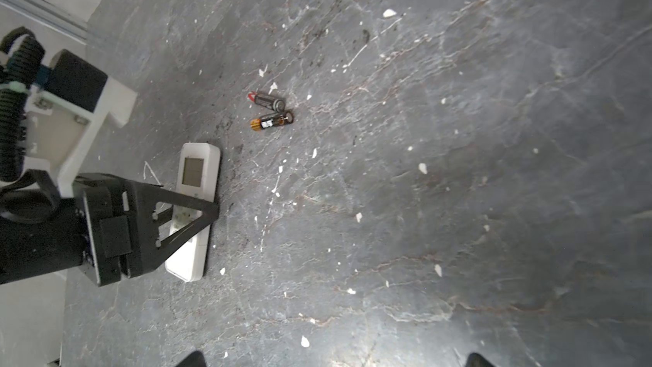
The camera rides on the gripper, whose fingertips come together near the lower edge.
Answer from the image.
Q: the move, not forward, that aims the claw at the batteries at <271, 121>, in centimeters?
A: 5.3 cm left; 5.6 cm up
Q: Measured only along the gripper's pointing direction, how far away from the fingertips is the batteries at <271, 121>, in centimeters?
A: 16.9 cm
